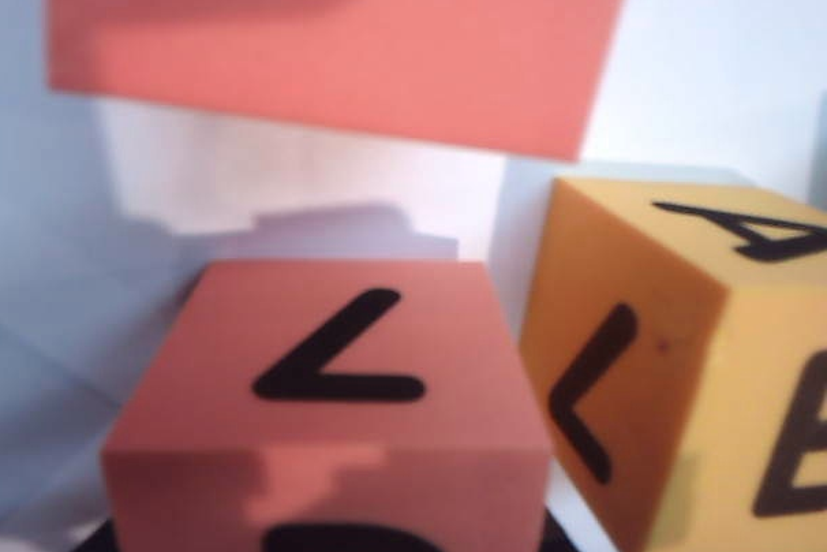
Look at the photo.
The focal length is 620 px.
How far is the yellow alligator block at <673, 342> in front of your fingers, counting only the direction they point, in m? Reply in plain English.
Measured along the approach axis, the fingertips are short of the yellow alligator block at <673, 342> by 0.006m.
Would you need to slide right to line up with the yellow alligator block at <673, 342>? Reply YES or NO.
YES
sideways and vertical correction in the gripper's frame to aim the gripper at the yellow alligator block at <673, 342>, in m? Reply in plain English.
The sideways and vertical offset from the gripper's axis to the yellow alligator block at <673, 342> is 0.048m to the right and 0.023m up.
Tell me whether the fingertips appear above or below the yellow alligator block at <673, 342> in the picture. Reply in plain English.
In the picture, the fingertips are below the yellow alligator block at <673, 342>.
